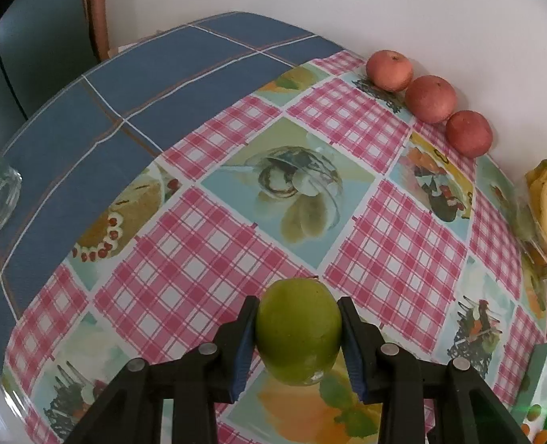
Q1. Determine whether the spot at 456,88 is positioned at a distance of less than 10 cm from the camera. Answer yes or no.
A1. No

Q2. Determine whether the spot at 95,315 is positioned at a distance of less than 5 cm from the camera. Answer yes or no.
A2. No

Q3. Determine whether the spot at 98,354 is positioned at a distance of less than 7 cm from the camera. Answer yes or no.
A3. No

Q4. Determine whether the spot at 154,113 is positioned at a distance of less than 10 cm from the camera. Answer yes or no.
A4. No

